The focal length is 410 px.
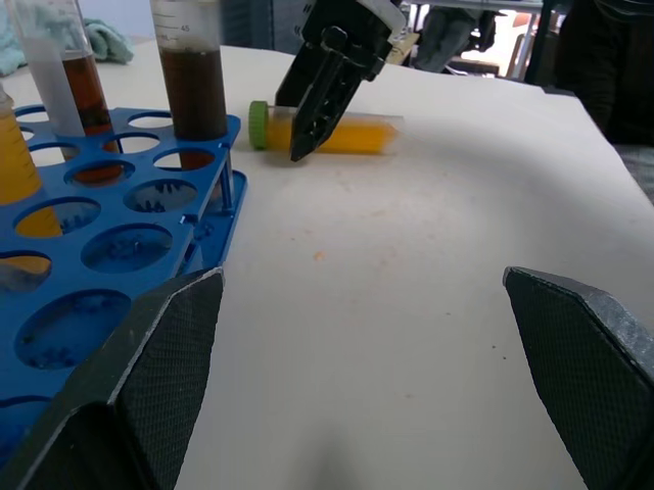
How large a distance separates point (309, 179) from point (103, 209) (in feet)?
0.473

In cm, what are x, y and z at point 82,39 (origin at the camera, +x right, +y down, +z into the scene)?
(-11.8, -10.1, 19.2)

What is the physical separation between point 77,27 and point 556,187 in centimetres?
30.9

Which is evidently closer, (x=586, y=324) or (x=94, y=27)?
(x=586, y=324)

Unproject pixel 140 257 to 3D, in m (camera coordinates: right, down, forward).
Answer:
(-0.088, 0.005, 0.191)

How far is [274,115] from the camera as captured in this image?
0.294 meters

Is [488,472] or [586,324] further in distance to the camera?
[488,472]

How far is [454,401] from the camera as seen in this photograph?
0.141 metres

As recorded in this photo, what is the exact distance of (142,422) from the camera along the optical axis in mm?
60

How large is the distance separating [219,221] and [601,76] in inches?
39.64

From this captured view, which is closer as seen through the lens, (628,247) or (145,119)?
(628,247)

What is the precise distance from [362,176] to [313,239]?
0.085 metres

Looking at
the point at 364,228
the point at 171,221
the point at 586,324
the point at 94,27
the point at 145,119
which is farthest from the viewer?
the point at 94,27

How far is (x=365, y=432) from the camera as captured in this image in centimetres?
13.1

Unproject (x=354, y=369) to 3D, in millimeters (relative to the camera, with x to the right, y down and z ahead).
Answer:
(11, 46, 151)

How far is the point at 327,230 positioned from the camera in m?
0.227

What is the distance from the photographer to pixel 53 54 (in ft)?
0.606

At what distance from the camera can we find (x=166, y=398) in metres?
0.068

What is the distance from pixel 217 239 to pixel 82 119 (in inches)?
3.63

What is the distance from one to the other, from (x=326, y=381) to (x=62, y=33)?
19.6 cm

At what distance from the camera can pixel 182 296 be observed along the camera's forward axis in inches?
3.04

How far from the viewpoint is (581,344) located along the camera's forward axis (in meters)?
0.071

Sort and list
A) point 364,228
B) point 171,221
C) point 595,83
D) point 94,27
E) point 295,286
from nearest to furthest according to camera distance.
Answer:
1. point 171,221
2. point 295,286
3. point 364,228
4. point 94,27
5. point 595,83
